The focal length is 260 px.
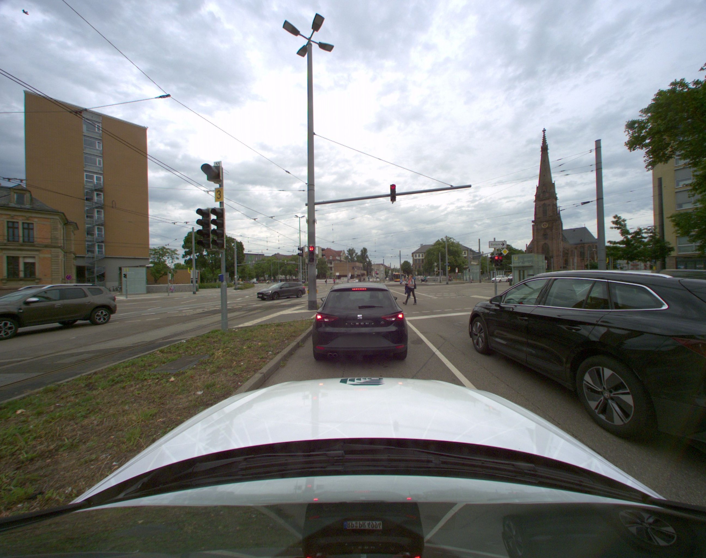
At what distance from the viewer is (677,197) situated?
32682 mm

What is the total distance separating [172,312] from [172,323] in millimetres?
5390

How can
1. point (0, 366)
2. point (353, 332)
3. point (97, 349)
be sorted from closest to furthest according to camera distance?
point (353, 332)
point (0, 366)
point (97, 349)

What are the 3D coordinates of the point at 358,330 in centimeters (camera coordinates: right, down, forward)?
(0, 86, 435)

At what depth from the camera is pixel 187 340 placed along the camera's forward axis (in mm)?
6638

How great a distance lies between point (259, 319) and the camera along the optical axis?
10329 mm

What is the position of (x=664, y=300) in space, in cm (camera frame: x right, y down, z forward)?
(272, 20, 234)

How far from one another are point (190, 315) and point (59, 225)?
135ft

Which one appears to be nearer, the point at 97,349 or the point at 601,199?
the point at 97,349

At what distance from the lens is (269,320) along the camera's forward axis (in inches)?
399

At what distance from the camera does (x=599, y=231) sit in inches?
690

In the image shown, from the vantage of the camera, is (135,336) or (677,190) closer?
(135,336)

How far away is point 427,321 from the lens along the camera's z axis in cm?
929

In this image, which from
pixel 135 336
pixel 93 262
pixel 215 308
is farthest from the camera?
pixel 93 262

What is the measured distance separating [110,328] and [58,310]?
1.87m

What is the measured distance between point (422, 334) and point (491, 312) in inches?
97.8

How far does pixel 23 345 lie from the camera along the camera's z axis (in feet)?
23.3

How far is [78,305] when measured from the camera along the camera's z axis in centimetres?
1002

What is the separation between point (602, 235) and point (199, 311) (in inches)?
991

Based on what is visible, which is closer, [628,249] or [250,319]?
[250,319]

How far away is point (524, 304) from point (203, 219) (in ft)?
25.4

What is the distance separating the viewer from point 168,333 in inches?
321

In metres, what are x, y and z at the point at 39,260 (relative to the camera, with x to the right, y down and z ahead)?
(-39.38, -2.10, 32.69)
